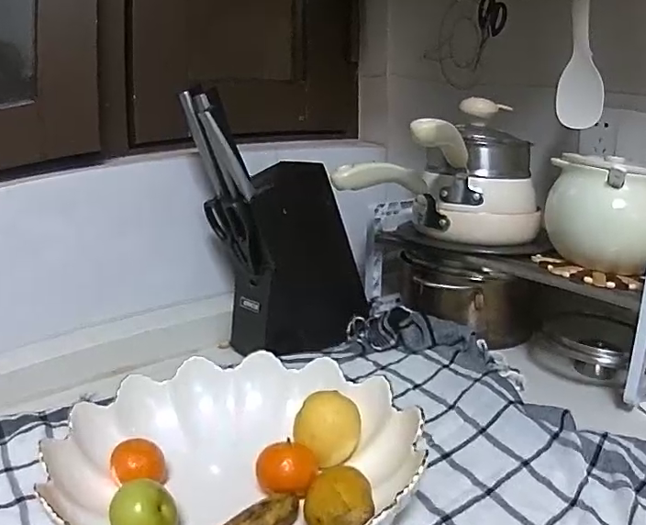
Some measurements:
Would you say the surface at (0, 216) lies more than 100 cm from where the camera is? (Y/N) N.
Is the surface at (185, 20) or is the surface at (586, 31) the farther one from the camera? surface at (185, 20)
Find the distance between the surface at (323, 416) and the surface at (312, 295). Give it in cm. 26.2
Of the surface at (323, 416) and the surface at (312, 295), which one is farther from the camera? surface at (312, 295)
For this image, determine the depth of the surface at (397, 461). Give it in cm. 39.3
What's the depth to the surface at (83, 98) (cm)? 60.8
